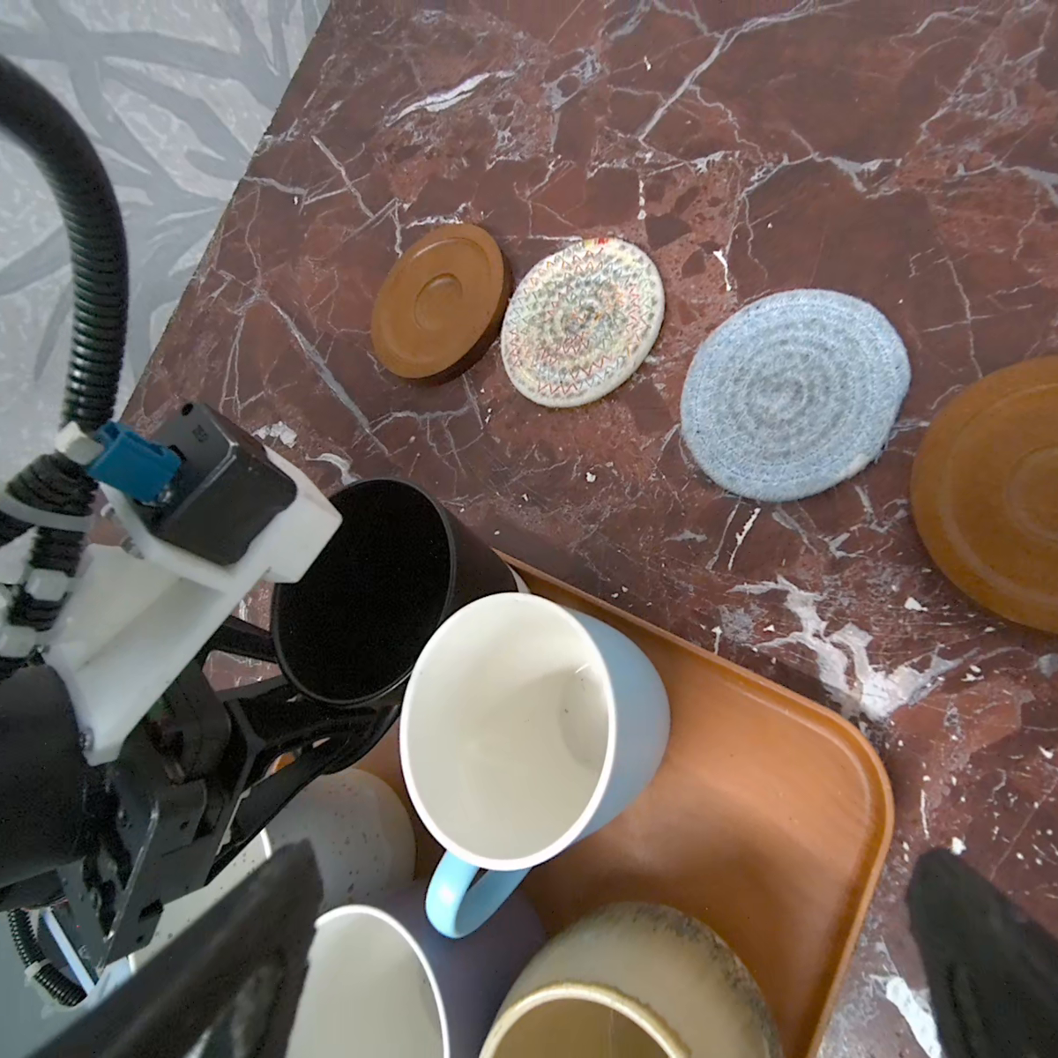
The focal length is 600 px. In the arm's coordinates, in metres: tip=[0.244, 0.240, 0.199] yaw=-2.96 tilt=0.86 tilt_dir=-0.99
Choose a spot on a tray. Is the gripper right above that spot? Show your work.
Tray: at (753, 839)
Going straight down, the gripper lands at: (777, 784)
Error right in the image ≈ -0.012 m
Error up in the image ≈ -0.020 m
Image right, in the arm's axes = (cos(yaw), sin(yaw)) = (cos(-2.96), sin(-2.96)) = (-0.984, -0.181)
Image up, in the arm's axes = (-sin(yaw), cos(yaw)) = (0.181, -0.984)
Move = error right × image right + error up × image up = -0.012 × (-0.984, -0.181) + (-0.020) × (0.181, -0.984) = (0.008, 0.022) m
Target = tip + move = (0.244, 0.240) + (0.008, 0.022) = (0.252, 0.262) m
Length of the move = √(0.008² + 0.022²) = 0.023 m
Lined up (within 0.02 m)? 0.023 ≥ 0.02, so no
